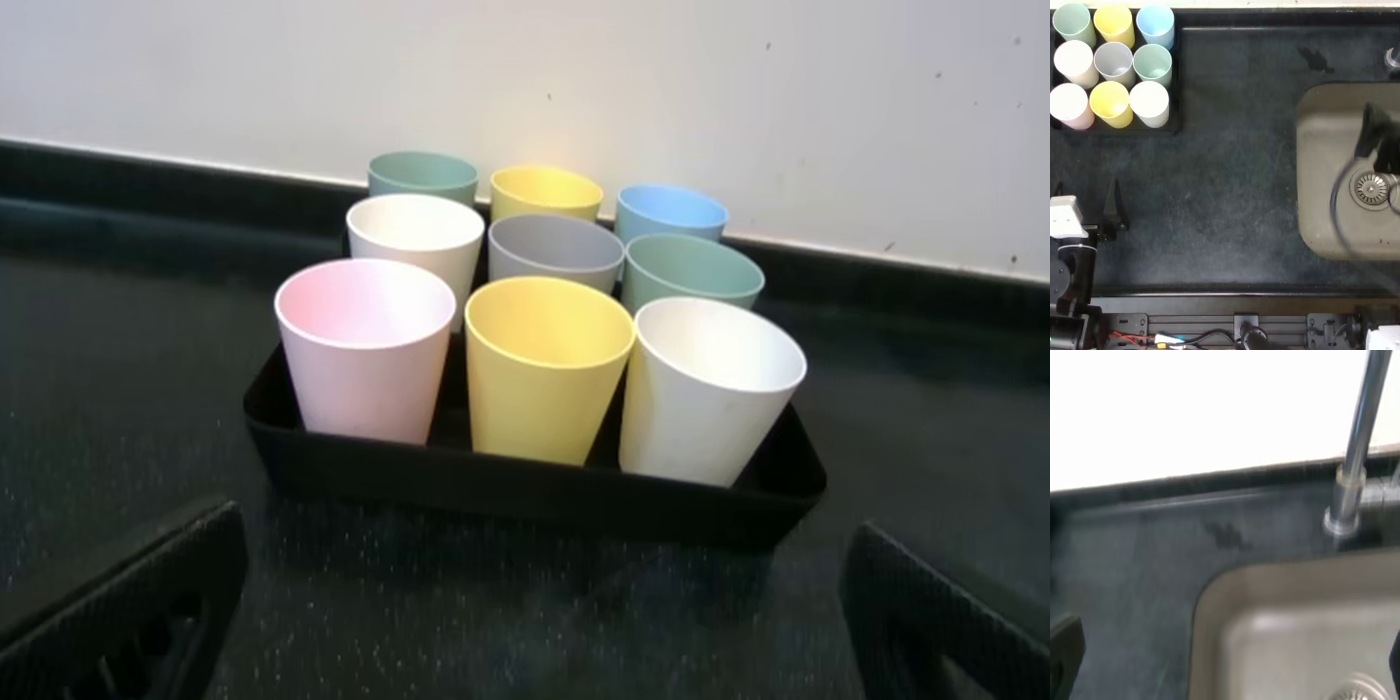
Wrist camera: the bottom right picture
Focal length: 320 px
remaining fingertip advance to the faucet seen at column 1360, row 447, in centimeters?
29.7 centimeters
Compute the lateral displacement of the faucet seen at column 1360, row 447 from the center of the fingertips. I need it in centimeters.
13.6 centimeters right
